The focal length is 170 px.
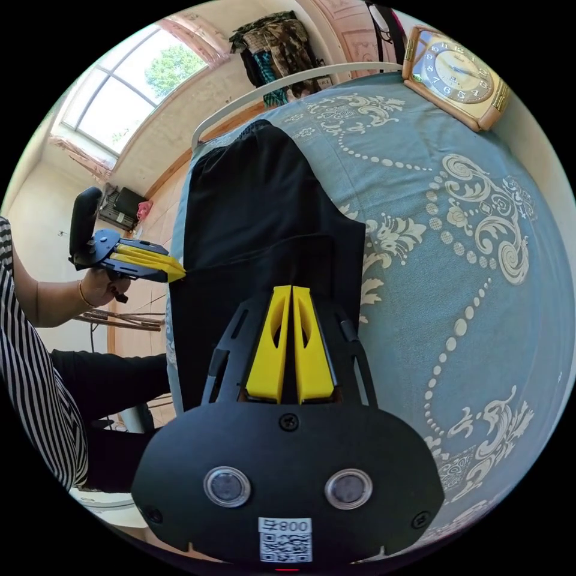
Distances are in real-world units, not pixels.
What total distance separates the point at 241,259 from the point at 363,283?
0.134m

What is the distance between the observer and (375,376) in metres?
0.123

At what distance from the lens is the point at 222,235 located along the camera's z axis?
20.7cm

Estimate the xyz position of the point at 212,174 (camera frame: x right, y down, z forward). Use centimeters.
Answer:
(-12.5, -19.3, 21.9)

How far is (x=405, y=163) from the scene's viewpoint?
0.456 feet

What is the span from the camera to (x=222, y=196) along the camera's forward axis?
0.219 m

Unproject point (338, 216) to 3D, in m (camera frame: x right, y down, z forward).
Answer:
(0.049, -0.075, 0.153)

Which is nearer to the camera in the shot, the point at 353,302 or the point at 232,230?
the point at 353,302

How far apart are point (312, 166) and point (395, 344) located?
23.0 cm

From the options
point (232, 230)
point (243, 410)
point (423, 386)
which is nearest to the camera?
point (243, 410)

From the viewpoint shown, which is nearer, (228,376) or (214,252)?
(228,376)

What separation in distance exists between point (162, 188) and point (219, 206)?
7.809 feet

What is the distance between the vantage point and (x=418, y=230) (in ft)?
0.418

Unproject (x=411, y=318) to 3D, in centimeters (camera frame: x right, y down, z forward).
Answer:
(10.4, 2.2, 12.0)

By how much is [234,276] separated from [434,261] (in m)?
0.208

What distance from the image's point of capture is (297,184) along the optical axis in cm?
17.2

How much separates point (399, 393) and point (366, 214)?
172 mm

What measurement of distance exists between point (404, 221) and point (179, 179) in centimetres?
210.2

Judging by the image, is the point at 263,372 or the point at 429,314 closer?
the point at 263,372

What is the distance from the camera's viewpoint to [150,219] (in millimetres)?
1444

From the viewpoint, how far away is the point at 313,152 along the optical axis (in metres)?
0.192

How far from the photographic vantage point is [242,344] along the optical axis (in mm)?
75

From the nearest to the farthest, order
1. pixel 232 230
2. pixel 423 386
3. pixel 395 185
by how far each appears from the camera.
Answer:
pixel 423 386 → pixel 395 185 → pixel 232 230
